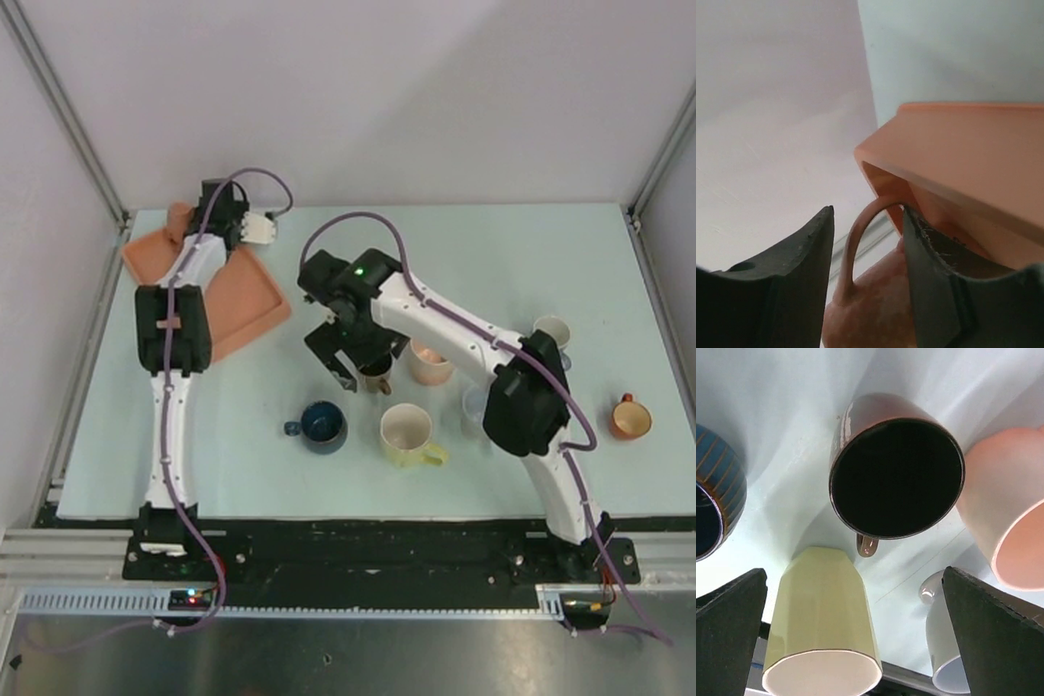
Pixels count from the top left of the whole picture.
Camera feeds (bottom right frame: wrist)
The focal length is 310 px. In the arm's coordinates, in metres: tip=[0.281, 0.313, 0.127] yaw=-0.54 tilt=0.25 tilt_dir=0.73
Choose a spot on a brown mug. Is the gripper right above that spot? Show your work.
Brown mug: at (896, 477)
Going straight down, the gripper lands at: (844, 473)
Error right in the image ≈ 0.034 m
Error up in the image ≈ 0.013 m
Image right, in the arm's axes = (cos(yaw), sin(yaw)) = (cos(-0.54), sin(-0.54)) = (0.858, -0.514)
Image up, in the arm's axes = (-sin(yaw), cos(yaw)) = (0.514, 0.858)
Move = error right · image right + error up · image up = 0.034 · (0.858, -0.514) + 0.013 · (0.514, 0.858) = (0.036, -0.006) m
New position = tip + move = (0.281, 0.313) + (0.036, -0.006) = (0.317, 0.307) m
Length of the move = √(0.036² + (-0.006)²) = 0.036 m
Lined up (within 0.02 m)? 0.036 ≥ 0.02, so no
